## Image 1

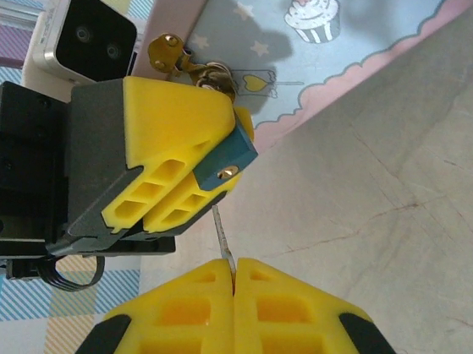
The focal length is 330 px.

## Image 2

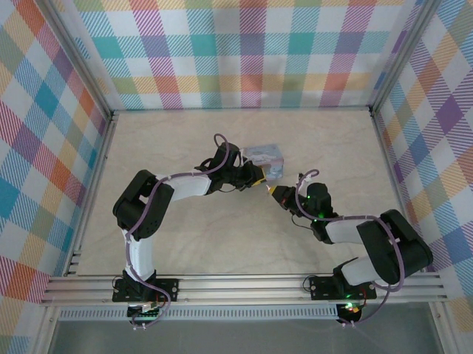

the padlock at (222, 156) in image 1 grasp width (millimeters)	13
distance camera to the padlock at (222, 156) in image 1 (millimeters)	116
